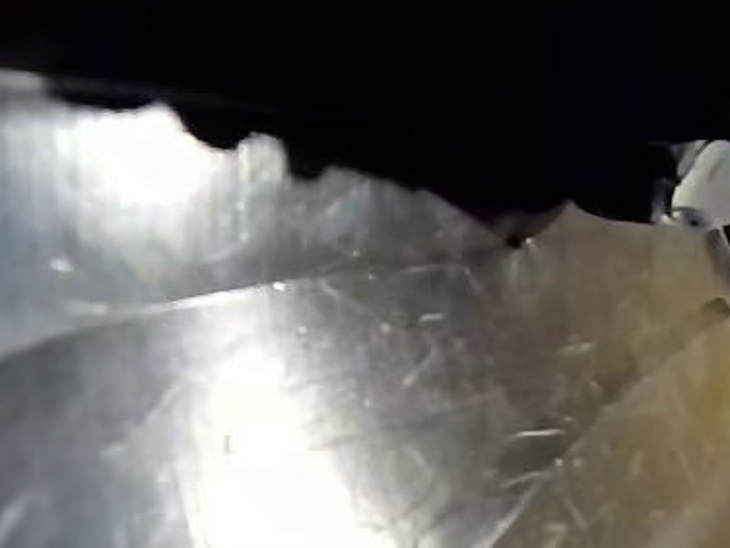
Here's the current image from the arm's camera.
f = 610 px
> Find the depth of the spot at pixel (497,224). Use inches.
3.8 in
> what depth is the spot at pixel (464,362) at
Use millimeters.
89 mm
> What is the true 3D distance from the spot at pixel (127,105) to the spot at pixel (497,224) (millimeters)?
54 mm
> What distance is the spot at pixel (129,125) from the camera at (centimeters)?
7.1 cm
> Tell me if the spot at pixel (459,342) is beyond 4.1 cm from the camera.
Yes
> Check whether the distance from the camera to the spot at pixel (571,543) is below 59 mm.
No
